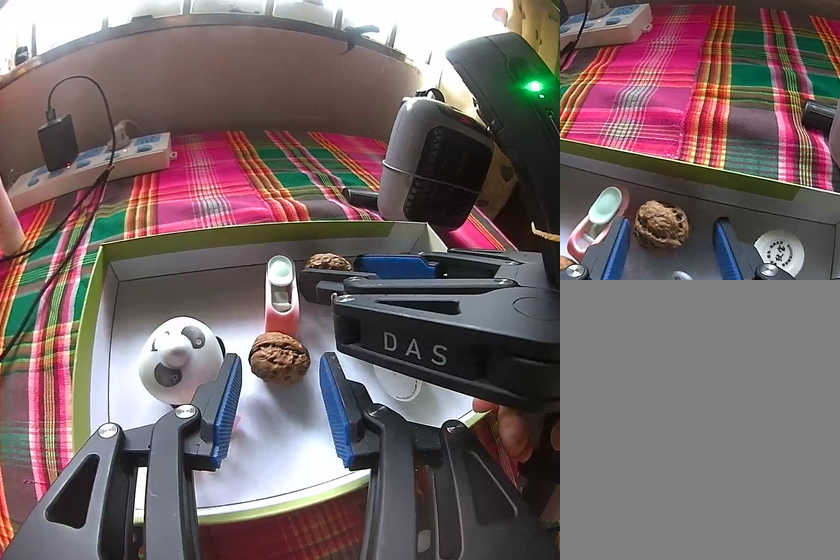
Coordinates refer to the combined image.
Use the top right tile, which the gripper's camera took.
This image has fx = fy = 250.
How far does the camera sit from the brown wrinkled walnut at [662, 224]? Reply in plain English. From the look of it, the brown wrinkled walnut at [662, 224] is 111 mm from the camera.
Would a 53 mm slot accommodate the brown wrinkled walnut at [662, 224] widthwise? Yes
